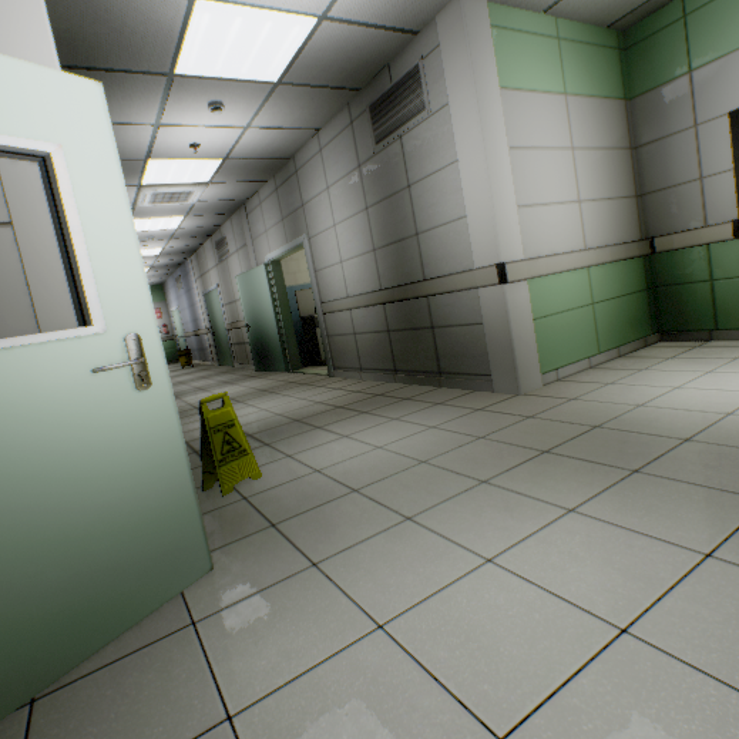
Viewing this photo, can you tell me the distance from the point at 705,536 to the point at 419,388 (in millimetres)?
3446

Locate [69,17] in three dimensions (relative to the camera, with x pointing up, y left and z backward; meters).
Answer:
(2.39, 2.04, -2.91)

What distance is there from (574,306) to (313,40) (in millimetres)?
3343

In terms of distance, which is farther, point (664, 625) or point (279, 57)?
point (279, 57)

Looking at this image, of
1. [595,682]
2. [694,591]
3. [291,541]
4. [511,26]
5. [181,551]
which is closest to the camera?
[595,682]

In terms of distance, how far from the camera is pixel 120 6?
9.54 ft

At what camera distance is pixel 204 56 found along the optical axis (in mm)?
3649

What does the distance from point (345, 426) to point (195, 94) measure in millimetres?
3473

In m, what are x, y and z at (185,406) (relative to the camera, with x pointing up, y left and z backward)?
(-0.54, 2.76, -6.72)

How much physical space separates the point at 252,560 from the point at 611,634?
1.40m

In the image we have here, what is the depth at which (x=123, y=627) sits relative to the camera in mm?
1640

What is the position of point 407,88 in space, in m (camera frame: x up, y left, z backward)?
(2.68, -0.36, -4.27)

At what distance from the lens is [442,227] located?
4345mm

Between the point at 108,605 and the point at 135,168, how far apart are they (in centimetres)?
580

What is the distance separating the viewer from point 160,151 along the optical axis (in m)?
5.35

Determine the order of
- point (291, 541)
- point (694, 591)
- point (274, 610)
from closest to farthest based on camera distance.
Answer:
point (694, 591)
point (274, 610)
point (291, 541)

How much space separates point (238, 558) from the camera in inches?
82.0

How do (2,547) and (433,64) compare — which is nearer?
(2,547)

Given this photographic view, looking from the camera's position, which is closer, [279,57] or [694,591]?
[694,591]

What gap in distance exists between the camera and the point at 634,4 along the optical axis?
4262 mm

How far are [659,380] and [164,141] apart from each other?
5594mm

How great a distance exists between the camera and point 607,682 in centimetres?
120

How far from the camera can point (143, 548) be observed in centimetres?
172
